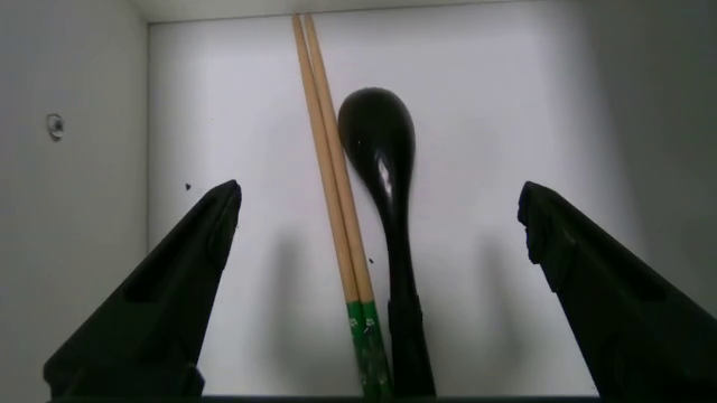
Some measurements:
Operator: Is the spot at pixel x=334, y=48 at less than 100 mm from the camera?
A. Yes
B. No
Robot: B
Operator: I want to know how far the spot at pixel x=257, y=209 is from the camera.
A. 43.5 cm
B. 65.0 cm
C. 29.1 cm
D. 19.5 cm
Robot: D
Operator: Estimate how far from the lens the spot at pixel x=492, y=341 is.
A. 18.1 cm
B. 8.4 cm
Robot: A
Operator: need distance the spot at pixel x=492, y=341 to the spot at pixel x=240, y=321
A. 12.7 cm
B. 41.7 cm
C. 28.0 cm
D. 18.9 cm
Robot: A
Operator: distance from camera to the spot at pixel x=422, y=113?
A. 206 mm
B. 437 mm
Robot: A
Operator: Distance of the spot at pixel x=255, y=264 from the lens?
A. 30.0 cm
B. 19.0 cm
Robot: B
